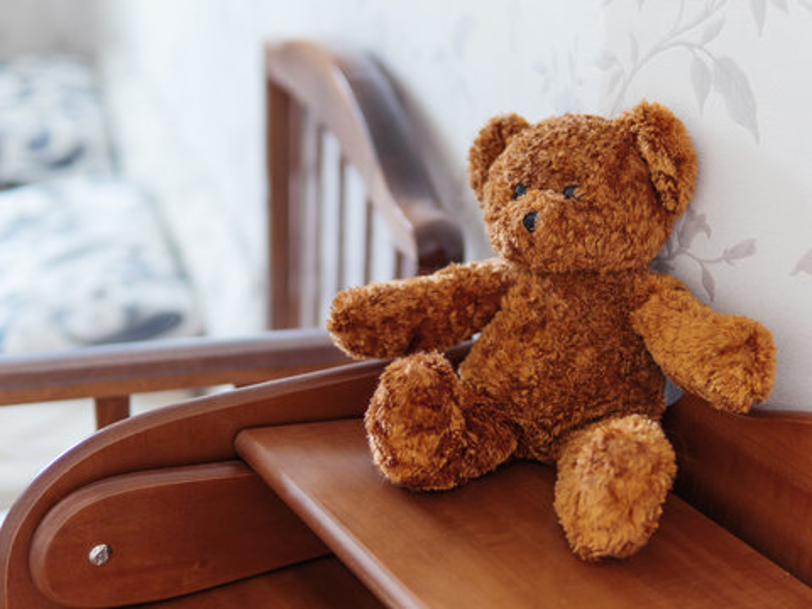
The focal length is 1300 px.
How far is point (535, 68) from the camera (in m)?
1.006
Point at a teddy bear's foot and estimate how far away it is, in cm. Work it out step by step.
Location: (432, 427)
Edges: (378, 388), (491, 469)
Size in pixels = sqrt((491 - 378)**2 + (469 - 388)**2) = 139 px
Actual size ~ 8.4 cm
Depth = focal length * actual size / size in pixels = 1300 * 8.4 / 139 = 78.6 cm
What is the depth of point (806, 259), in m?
0.766
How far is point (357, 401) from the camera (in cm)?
92.5
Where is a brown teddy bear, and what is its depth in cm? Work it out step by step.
Location: (559, 329)
Edges: (481, 474), (643, 102)
Size in pixels = sqrt((643 - 481)**2 + (474 - 102)**2) = 406 px
Actual size ~ 25.1 cm
Depth = focal length * actual size / size in pixels = 1300 * 25.1 / 406 = 80.4 cm
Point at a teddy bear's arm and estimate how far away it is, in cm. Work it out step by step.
Location: (418, 310)
Edges: (332, 334), (508, 285)
Size in pixels = sqrt((508 - 332)**2 + (334 - 285)**2) = 183 px
Actual size ~ 12.0 cm
Depth = focal length * actual size / size in pixels = 1300 * 12.0 / 183 = 85.2 cm
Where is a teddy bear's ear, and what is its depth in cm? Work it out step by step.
Location: (663, 153)
Edges: (643, 102), (685, 207)
Size in pixels = sqrt((685 - 643)**2 + (207 - 102)**2) = 113 px
Actual size ~ 6.9 cm
Depth = focal length * actual size / size in pixels = 1300 * 6.9 / 113 = 79.4 cm
